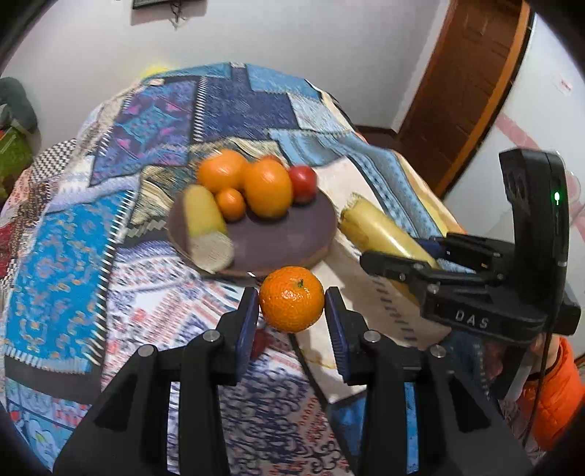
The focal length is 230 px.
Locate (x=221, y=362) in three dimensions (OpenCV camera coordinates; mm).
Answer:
(-24, 42, 64)

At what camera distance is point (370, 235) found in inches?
6.50

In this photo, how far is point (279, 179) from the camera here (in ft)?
0.751

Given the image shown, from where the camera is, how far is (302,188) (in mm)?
263

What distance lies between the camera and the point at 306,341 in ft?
0.572

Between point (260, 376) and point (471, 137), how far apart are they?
1390 millimetres

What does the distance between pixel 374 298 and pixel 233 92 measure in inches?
19.89

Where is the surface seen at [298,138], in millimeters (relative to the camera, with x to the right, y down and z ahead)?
(10, -190, 408)

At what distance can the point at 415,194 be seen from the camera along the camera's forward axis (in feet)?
1.045

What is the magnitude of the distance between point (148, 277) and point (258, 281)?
0.356 feet

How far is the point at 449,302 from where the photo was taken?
0.089 meters

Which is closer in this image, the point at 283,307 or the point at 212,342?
the point at 212,342

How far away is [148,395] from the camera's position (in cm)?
4.3

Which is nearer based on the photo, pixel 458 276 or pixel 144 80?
pixel 458 276

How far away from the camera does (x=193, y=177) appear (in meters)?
0.305

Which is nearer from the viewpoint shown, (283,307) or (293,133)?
(283,307)

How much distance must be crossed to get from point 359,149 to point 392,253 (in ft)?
0.915

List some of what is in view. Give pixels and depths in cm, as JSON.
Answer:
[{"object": "plate", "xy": [293, 238], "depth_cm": 24.3}]
